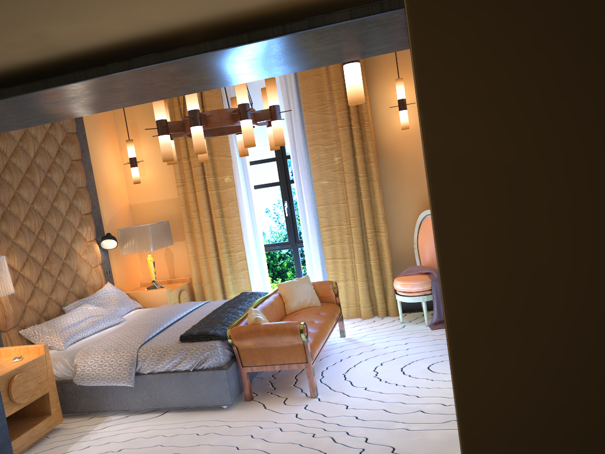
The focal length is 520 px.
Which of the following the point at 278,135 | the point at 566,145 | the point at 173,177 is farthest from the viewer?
the point at 173,177

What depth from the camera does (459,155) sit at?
114 cm

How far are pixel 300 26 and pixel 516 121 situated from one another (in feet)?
2.91

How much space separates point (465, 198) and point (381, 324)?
183 inches

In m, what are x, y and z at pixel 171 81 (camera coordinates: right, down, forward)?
(-0.54, -0.64, 2.14)

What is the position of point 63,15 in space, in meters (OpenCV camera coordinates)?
(-0.69, -0.64, 1.51)

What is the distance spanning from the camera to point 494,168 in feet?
3.70

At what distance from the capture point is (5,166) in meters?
4.69

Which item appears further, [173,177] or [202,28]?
[173,177]

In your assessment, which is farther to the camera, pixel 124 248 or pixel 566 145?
pixel 124 248

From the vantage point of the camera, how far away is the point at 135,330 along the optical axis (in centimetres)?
451

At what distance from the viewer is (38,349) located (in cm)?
405

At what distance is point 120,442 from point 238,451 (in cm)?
98

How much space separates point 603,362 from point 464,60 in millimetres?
713

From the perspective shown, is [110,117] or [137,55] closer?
[137,55]

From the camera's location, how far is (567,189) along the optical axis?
43.3 inches

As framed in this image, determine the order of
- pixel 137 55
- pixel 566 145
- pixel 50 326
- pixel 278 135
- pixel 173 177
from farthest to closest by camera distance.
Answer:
1. pixel 173 177
2. pixel 50 326
3. pixel 278 135
4. pixel 137 55
5. pixel 566 145

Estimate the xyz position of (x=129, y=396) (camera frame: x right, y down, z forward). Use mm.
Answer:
(-1369, 1254, 4151)

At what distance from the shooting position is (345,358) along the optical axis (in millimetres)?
4752

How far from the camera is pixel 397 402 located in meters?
3.68

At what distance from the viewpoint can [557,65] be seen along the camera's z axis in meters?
1.07

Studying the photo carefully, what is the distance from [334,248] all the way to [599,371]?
16.1 ft

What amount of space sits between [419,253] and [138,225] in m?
3.38
